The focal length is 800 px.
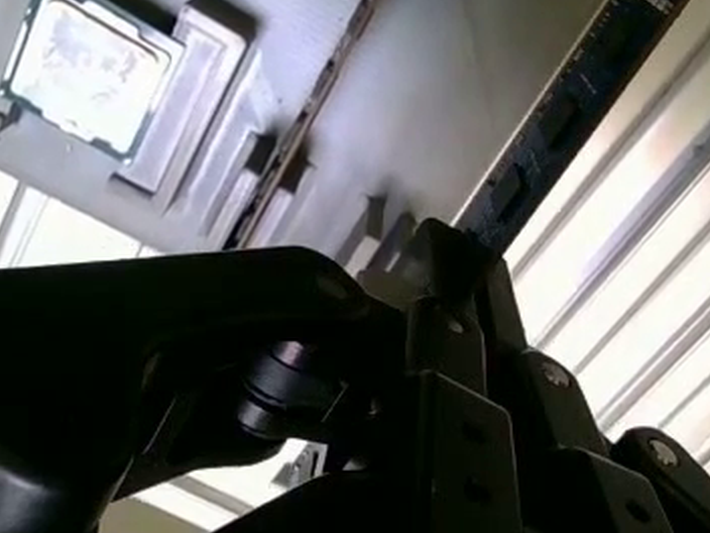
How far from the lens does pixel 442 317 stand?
119 millimetres

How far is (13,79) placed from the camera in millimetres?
215

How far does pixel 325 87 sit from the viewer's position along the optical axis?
0.218 meters

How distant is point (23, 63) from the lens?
212mm

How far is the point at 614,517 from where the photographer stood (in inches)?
3.24

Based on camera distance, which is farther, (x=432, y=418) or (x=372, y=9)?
(x=372, y=9)

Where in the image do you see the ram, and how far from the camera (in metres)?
[583,105], 0.138 metres

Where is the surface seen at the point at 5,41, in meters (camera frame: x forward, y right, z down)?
(0.211, -0.088, -0.057)

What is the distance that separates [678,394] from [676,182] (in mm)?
78

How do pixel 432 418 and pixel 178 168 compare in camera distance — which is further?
pixel 178 168

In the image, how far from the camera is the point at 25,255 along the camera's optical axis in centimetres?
25.9

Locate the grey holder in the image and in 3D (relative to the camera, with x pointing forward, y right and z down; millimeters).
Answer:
(206, 51), at (208, -37, -54)

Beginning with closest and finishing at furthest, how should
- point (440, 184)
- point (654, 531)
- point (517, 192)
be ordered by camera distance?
point (654, 531) → point (517, 192) → point (440, 184)

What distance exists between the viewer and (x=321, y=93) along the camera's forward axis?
21.8 cm

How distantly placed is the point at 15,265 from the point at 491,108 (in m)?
0.157

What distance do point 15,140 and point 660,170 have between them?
18.5 centimetres

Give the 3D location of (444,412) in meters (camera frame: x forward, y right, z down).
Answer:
(0.091, 0.010, 0.017)

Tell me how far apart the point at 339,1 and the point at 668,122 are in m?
0.097

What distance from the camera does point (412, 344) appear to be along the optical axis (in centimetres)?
11.0
